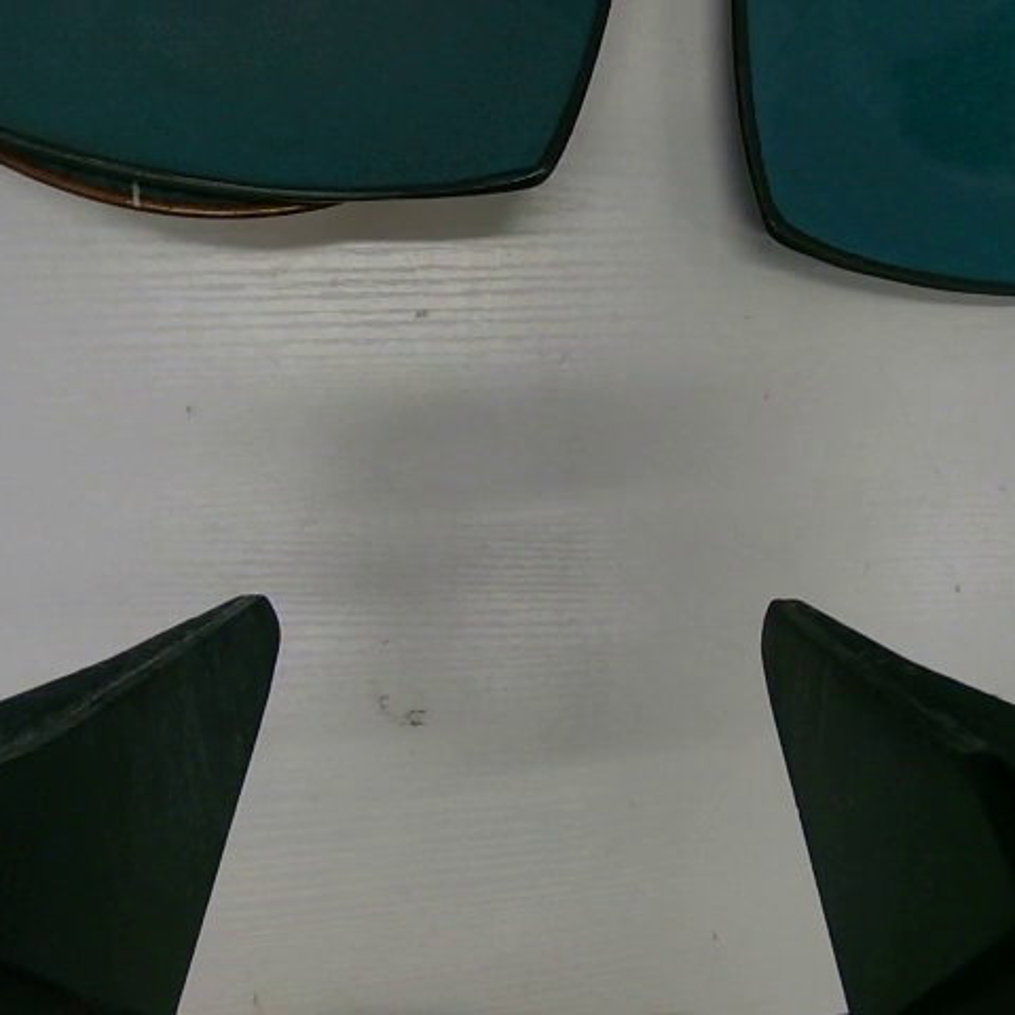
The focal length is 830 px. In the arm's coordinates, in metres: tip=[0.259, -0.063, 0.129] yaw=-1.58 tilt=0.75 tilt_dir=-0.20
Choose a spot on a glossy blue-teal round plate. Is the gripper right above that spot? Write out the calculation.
Glossy blue-teal round plate: pixel (263, 85)
Spot straight below the gripper: (469, 519)
Offset right in the picture ≈ -0.051 m
Offset up in the picture ≈ 0.111 m
Picture right, in the arm's axes = (cos(yaw), sin(yaw)) = (cos(-1.58), sin(-1.58)) = (-0.009, -1.000)
Picture up, in the arm's axes = (-sin(yaw), cos(yaw)) = (1.000, -0.009)
Move = offset right · picture right + offset up · picture up = -0.051 · (-0.009, -1.000) + 0.111 · (1.000, -0.009) = (0.111, 0.050) m
New position = tip + move = (0.259, -0.063) + (0.111, 0.050) = (0.370, -0.013) m
Distance to move = √(0.111² + 0.050²) = 0.122 m
Lined up (within 0.02 m)? 0.122 ≥ 0.02, so no
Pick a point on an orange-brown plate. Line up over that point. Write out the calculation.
Orange-brown plate: pixel (136, 195)
Spot straight below the gripper: (469, 519)
Offset right in the picture ≈ -0.083 m
Offset up in the picture ≈ 0.086 m
Picture right, in the arm's axes = (cos(yaw), sin(yaw)) = (cos(-1.58), sin(-1.58)) = (-0.009, -1.000)
Picture up, in the arm's axes = (-sin(yaw), cos(yaw)) = (1.000, -0.009)
Move = offset right · picture right + offset up · picture up = -0.083 · (-0.009, -1.000) + 0.086 · (1.000, -0.009) = (0.087, 0.082) m
New position = tip + move = (0.259, -0.063) + (0.087, 0.082) = (0.346, 0.019) m
Distance to move = √(0.087² + 0.082²) = 0.120 m
Lined up to begin with (within 0.02 m)? 0.120 ≥ 0.02, so no
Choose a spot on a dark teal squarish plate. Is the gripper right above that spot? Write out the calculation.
Dark teal squarish plate: pixel (1005, 130)
Spot straight below the gripper: (469, 519)
Offset right in the picture ≈ 0.158 m
Offset up in the picture ≈ 0.117 m
Picture right, in the arm's axes = (cos(yaw), sin(yaw)) = (cos(-1.58), sin(-1.58)) = (-0.009, -1.000)
Picture up, in the arm's axes = (-sin(yaw), cos(yaw)) = (1.000, -0.009)
Move = offset right · picture right + offset up · picture up = 0.158 · (-0.009, -1.000) + 0.117 · (1.000, -0.009) = (0.116, -0.159) m
New position = tip + move = (0.259, -0.063) + (0.116, -0.159) = (0.375, -0.222) m
Distance to move = √(0.116² + (-0.159)²) = 0.197 m
Lined up (within 0.02 m)? 0.197 ≥ 0.02, so no
